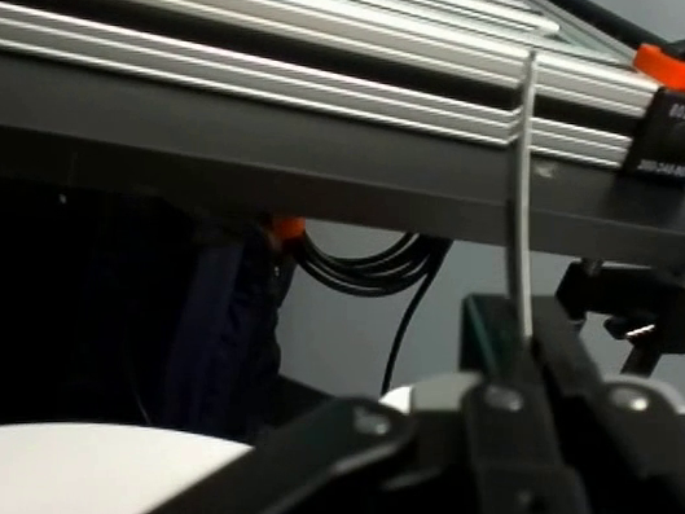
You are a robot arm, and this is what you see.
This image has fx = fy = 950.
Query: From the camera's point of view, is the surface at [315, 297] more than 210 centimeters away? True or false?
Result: false
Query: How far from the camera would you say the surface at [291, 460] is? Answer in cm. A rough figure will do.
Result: 11 centimeters, roughly.
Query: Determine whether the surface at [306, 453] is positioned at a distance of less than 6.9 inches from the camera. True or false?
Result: true
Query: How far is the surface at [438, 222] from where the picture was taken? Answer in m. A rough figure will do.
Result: Around 0.30 meters.
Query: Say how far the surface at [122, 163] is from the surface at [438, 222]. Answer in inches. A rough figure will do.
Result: Around 4 inches.
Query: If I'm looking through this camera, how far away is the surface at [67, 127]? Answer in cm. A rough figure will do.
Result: The camera is 25 centimeters from the surface at [67, 127].
